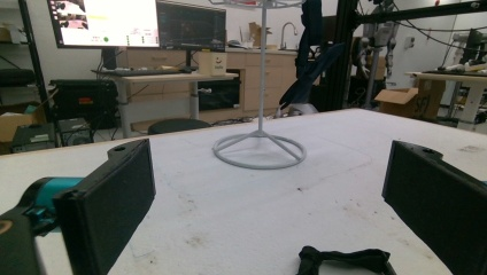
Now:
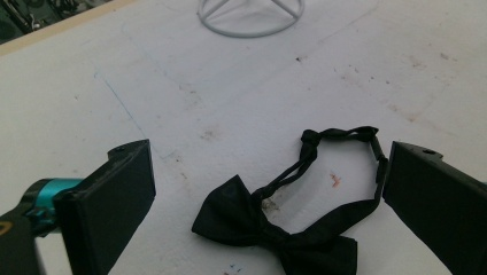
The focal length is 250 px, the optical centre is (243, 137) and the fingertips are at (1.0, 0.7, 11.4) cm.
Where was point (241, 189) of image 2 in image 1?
out of view
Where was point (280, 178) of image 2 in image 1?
out of view
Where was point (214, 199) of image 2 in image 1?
out of view
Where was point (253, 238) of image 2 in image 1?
out of view
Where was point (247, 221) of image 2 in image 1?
out of view
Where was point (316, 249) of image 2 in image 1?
out of view
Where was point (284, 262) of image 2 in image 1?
out of view
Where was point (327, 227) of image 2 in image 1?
out of view
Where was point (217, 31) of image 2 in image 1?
[226, 161]
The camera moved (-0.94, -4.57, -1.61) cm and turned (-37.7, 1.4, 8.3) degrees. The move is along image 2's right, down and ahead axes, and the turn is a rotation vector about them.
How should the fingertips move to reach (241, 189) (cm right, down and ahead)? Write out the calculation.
In image 1: out of view, so can't triangulate
Depth ≈ 17.3 cm
Right of the camera = (x - centre x) * depth / focal length = (241 - 243) * 17.3 / 250 = -0.1 cm
Down from the camera = (y - centre y) * depth / focal length = (189 - 137) * 17.3 / 250 = 3.6 cm
Offset = (right, down, depth) - fingertips = (-0.1, 3.6, 17.3) - (1.0, 0.7, 11.4) = (-1.1, 2.9, 5.9) cm
Is that point where the fingertips would close? no
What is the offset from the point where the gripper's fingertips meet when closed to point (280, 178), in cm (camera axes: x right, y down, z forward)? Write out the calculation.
In image 1: out of view, so can't triangulate
Depth ≈ 17.7 cm
Right of the camera = (x - centre x) * depth / focal length = (280 - 243) * 17.7 / 250 = 2.6 cm
Down from the camera = (y - centre y) * depth / focal length = (178 - 137) * 17.7 / 250 = 2.9 cm
Offset = (right, down, depth) - fingertips = (2.6, 2.9, 17.7) - (1.0, 0.7, 11.4) = (1.6, 2.2, 6.3) cm
Is that point where the fingertips would close? no
